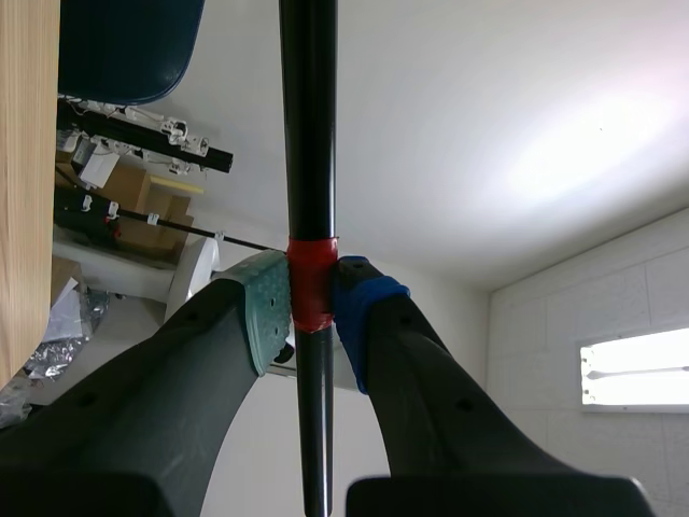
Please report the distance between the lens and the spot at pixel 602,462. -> It's about 1772 millimetres away.
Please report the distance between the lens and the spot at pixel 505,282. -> It's about 2744 millimetres away.
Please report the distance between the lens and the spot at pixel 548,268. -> It's about 2440 millimetres away.
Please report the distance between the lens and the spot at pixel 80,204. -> It's about 1603 millimetres away.
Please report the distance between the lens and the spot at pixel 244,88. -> It's about 1507 millimetres away.
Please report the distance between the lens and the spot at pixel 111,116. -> It's about 1637 millimetres away.
